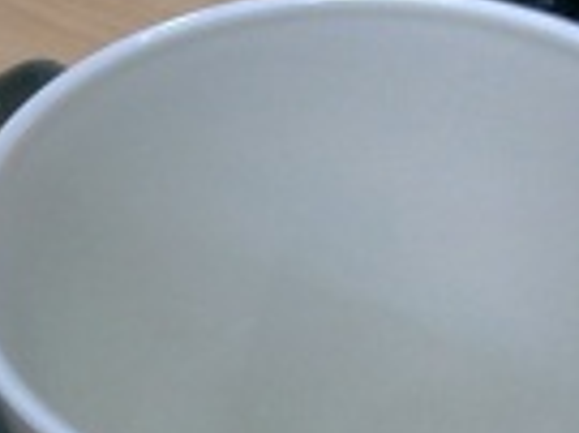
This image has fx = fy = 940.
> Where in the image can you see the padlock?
This image doesn't seem to have a padlock in it.
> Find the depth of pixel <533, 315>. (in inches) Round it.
5 inches
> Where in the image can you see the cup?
<353, 392>
